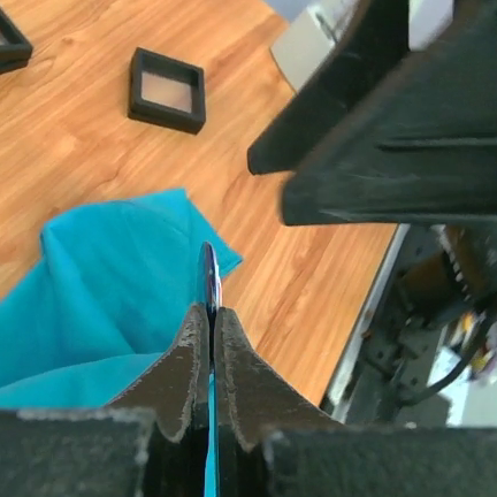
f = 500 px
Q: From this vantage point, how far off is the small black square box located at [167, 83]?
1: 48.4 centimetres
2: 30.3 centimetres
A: 1
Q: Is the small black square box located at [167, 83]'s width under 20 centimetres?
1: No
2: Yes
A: 2
